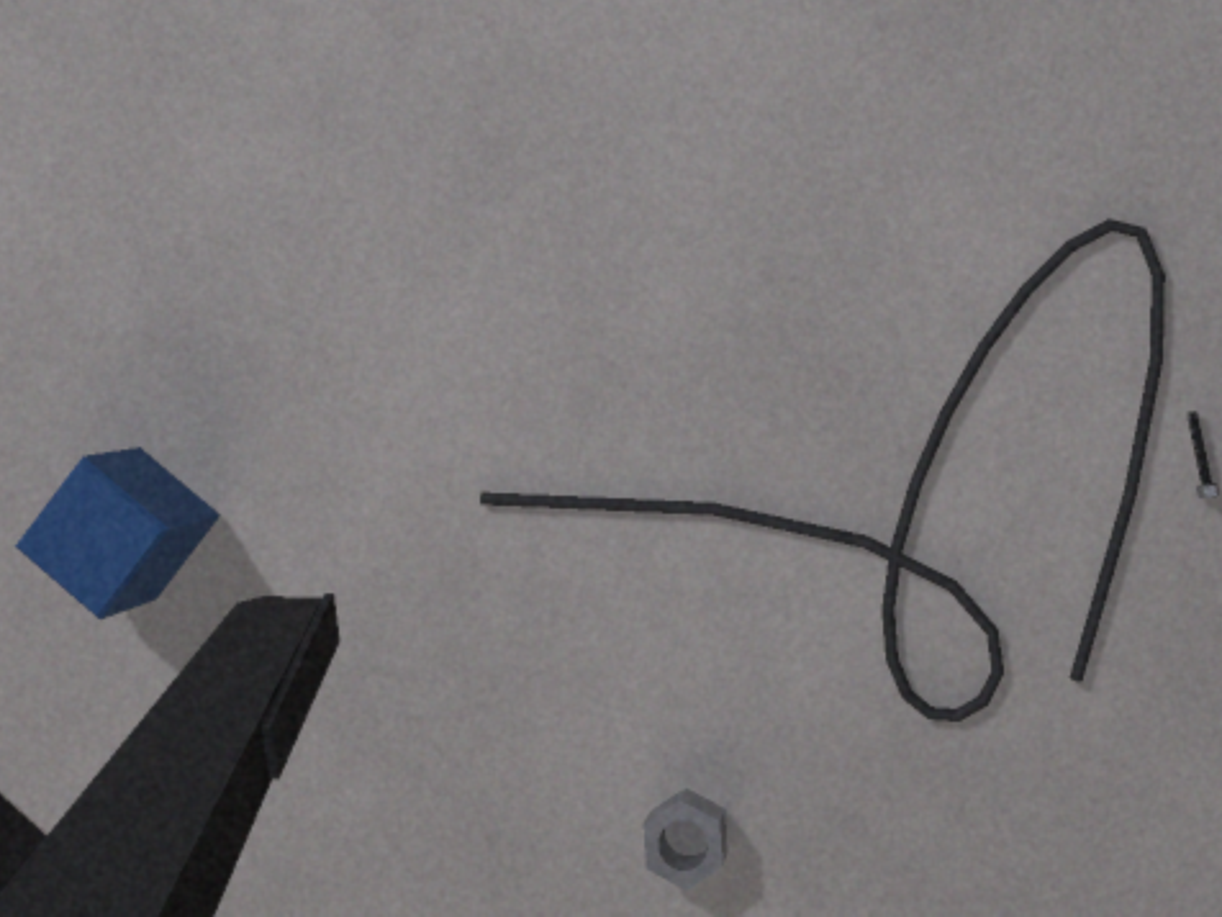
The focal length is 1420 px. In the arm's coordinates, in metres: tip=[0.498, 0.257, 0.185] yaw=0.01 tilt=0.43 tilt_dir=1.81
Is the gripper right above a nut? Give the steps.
Nut: pixel (673, 861)
Going straight down, the gripper lands at: (890, 425)
Gap right in the picture ~ -0.053 m
Gap up in the picture ~ -0.109 m
Picture right, in the arm's axes = (cos(yaw), sin(yaw)) = (cos(0.01), sin(0.01)) = (1.000, 0.010)
Picture up, in the arm's axes = (-sin(yaw), cos(yaw)) = (-0.010, 1.000)
Move = gap right * picture right + gap up * picture up = -0.053 * (1.000, 0.010) + (-0.109) * (-0.010, 1.000) = (-0.052, -0.110) m
Goal = tip + move = (0.498, 0.257) + (-0.052, -0.110) = (0.446, 0.147) m
Length of the move = sqrt((-0.052)**2 + (-0.110)**2) = 0.122 m
Lined up (within 0.02 m)? 0.122 >= 0.02, so no
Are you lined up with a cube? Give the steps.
Cube: pixel (116, 530)
Going straight down, the gripper lands at: (890, 425)
Gap right in the picture ~ -0.189 m
Gap up in the picture ~ -0.026 m
Picture right, in the arm's axes = (cos(yaw), sin(yaw)) = (cos(0.01), sin(0.01)) = (1.000, 0.010)
Picture up, in the arm's axes = (-sin(yaw), cos(yaw)) = (-0.010, 1.000)
Move = gap right * picture right + gap up * picture up = -0.189 * (1.000, 0.010) + (-0.026) * (-0.010, 1.000) = (-0.189, -0.028) m
Goal = tip + move = (0.498, 0.257) + (-0.189, -0.028) = (0.309, 0.229) m
Length of the move = sqrt((-0.189)**2 + (-0.028)**2) = 0.191 m
Lined up (within 0.02 m)? 0.191 >= 0.02, so no
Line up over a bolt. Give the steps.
Bolt: pixel (1200, 455)
Going straight down, the gripper lands at: (890, 425)
Gap right in the picture ~ 0.076 m
Gap up in the picture ~ -0.007 m
Picture right, in the arm's axes = (cos(yaw), sin(yaw)) = (cos(0.01), sin(0.01)) = (1.000, 0.010)
Picture up, in the arm's axes = (-sin(yaw), cos(yaw)) = (-0.010, 1.000)
Move = gap right * picture right + gap up * picture up = 0.076 * (1.000, 0.010) + (-0.007) * (-0.010, 1.000) = (0.076, -0.006) m
Goal = tip + move = (0.498, 0.257) + (0.076, -0.006) = (0.574, 0.251) m
Length of the move = sqrt(0.076**2 + (-0.006)**2) = 0.076 m
Lined up before the move (within 0.02 m)? 0.076 >= 0.02, so no
